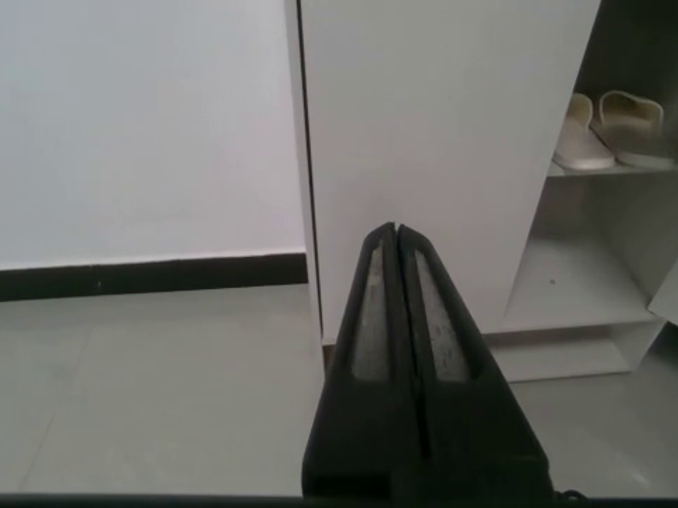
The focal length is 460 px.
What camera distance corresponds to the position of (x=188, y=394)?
74.1 centimetres

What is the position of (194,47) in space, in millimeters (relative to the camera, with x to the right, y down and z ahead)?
(-194, -278, 635)

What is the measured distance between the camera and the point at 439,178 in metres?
0.464

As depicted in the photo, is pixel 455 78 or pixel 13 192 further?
pixel 13 192

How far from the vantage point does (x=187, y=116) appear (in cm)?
69.4

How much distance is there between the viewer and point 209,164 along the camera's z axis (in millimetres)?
747

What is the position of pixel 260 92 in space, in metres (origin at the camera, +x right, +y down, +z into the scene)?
(-0.113, -0.234, 0.679)

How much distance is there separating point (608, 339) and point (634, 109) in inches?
14.81

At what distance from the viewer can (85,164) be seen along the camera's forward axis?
73.6cm

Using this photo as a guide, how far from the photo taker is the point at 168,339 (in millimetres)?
817

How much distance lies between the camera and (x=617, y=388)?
73.0 cm

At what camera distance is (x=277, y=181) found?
0.773 meters

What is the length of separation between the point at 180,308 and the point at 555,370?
660 millimetres

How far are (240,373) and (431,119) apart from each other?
53.0 centimetres

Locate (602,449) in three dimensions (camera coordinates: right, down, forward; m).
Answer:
(0.388, 0.289, 0.661)

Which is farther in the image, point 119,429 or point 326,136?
point 119,429

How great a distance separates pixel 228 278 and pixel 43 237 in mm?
315

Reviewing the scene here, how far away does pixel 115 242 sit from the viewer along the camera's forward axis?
32.69 inches

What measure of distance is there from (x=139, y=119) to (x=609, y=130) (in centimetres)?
65.6

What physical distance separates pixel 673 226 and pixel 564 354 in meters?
0.258
